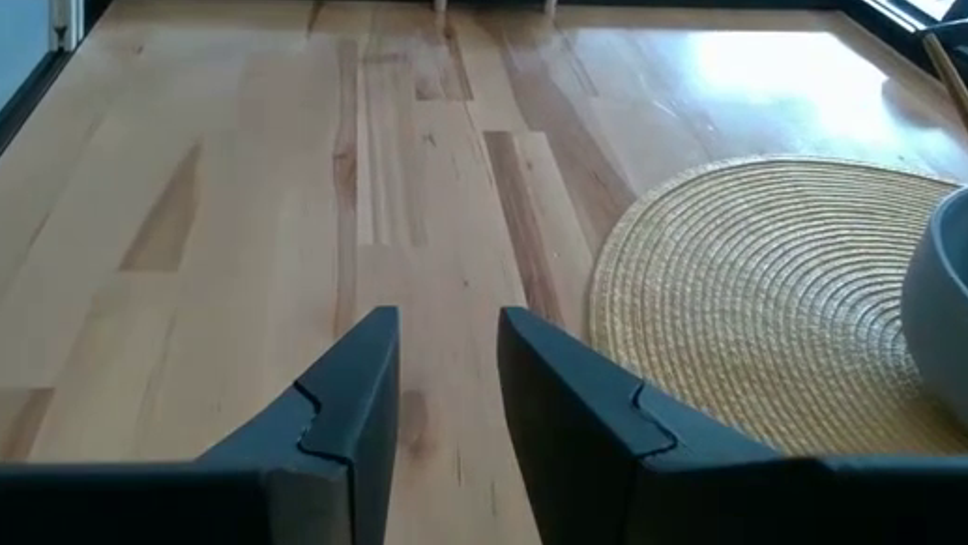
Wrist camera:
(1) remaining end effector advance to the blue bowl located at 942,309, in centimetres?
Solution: Approximately 12.1 centimetres.
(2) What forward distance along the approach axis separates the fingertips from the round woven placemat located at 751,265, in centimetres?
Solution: Approximately 21.5 centimetres.
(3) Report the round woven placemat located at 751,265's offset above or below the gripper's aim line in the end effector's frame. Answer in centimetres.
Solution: 8.3 centimetres down.
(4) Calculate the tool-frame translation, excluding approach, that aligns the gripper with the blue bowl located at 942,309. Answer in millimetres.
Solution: 209 millimetres to the right, 61 millimetres down.
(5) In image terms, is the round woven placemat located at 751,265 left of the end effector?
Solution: No.
